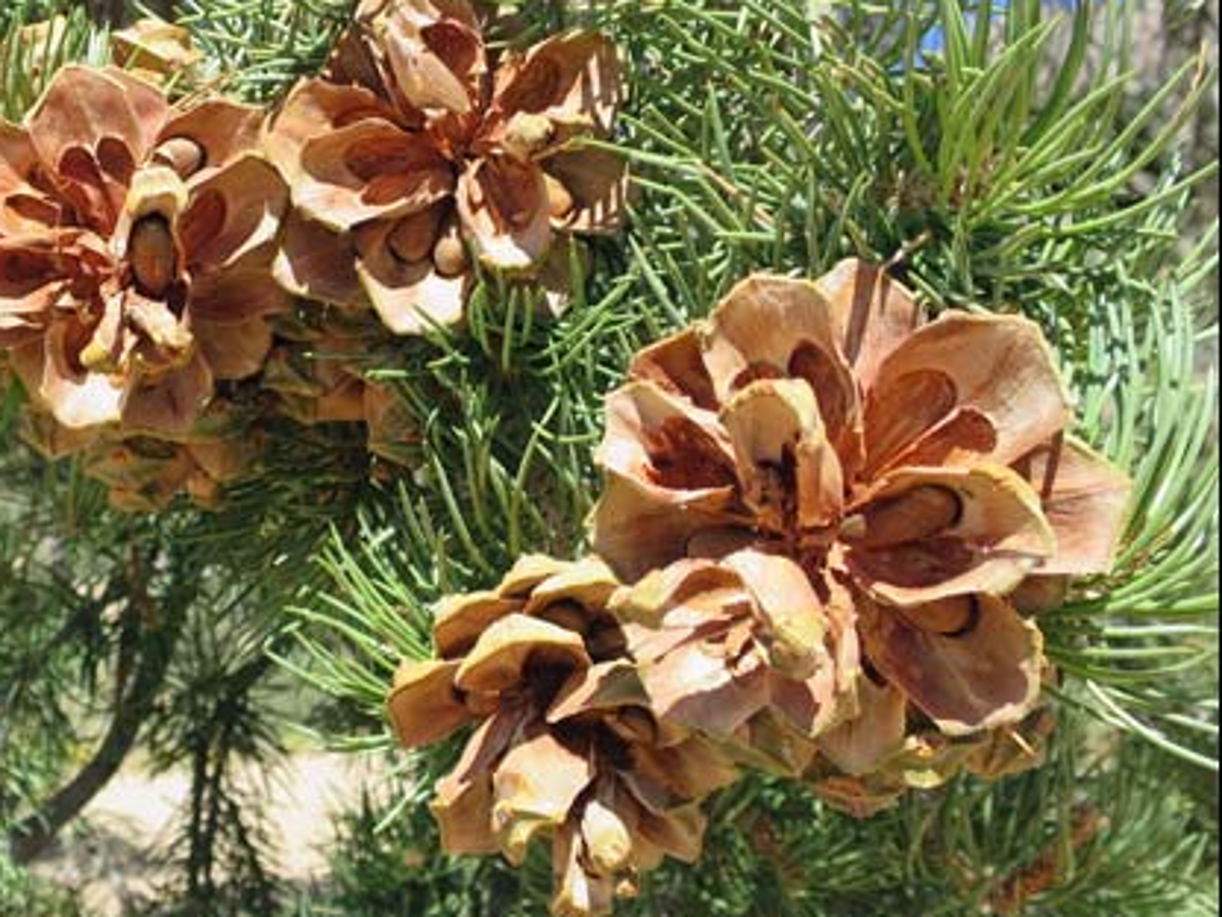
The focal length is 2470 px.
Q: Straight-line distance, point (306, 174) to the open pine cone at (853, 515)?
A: 8.3 centimetres
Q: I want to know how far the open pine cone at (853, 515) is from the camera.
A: 28.9 centimetres
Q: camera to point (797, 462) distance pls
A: 28.3 centimetres
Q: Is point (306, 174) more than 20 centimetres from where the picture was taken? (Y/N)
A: Y
